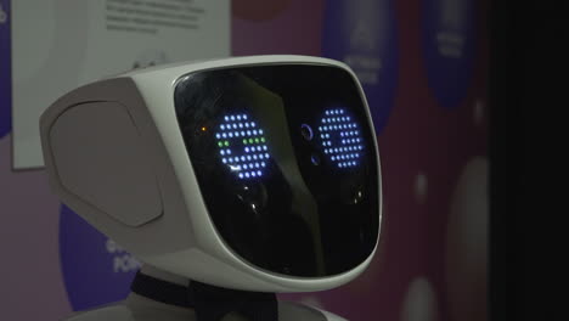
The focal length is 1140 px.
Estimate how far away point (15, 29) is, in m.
1.245
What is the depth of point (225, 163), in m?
0.881
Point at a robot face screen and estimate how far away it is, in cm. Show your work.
Position in the image: (283, 164)
Edge pixels: (220, 69), (351, 266)
Span in the image = sqrt((351 - 220)**2 + (266 - 69)**2) = 237 px
Physical span ~ 19.0 cm
Depth = focal length * physical span / span in the image = 1140 * 19.0 / 237 = 91.4 cm
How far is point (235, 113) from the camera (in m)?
0.900
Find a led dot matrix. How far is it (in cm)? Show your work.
Position in the image: (242, 146)
Edge pixels: (229, 114), (255, 176)
Span in the image = sqrt((255 - 229)**2 + (176 - 114)**2) = 67 px
Physical span ~ 5.3 cm
Depth = focal length * physical span / span in the image = 1140 * 5.3 / 67 = 90.2 cm
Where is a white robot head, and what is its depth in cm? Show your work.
Position in the image: (225, 168)
Edge pixels: (43, 139), (381, 192)
Span in the image = sqrt((381 - 43)**2 + (192 - 139)**2) = 342 px
Physical span ~ 27.1 cm
Depth = focal length * physical span / span in the image = 1140 * 27.1 / 342 = 90.3 cm
